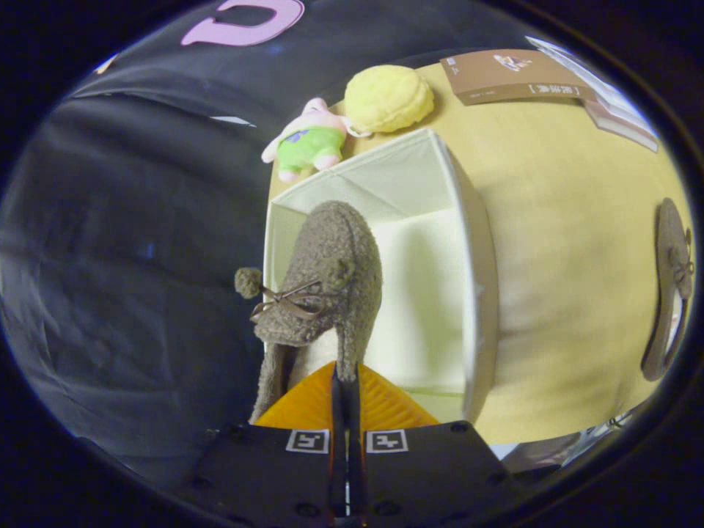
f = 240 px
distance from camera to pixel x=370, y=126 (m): 0.335
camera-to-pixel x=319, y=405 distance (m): 0.089
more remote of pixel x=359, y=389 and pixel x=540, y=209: pixel x=540, y=209
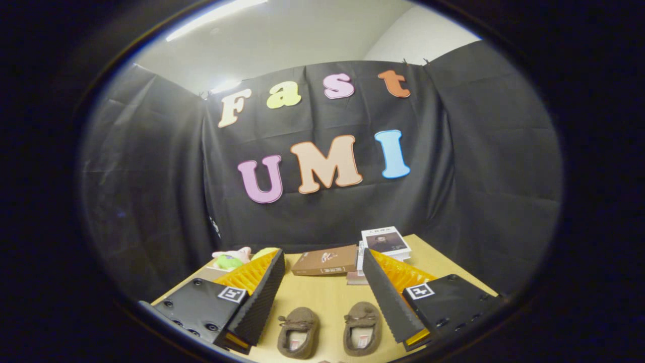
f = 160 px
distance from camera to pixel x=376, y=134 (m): 0.940
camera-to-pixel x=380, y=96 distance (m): 0.928
